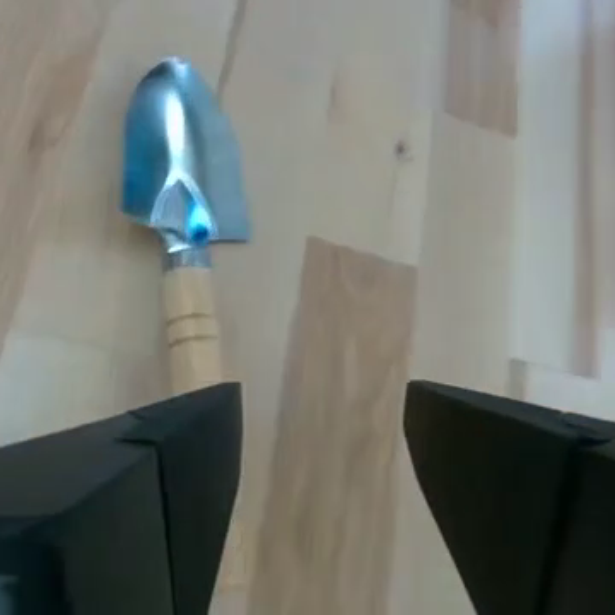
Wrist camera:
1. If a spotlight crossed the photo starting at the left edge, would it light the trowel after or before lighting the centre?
before
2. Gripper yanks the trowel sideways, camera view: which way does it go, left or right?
right
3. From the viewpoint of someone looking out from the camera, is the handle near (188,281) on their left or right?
left
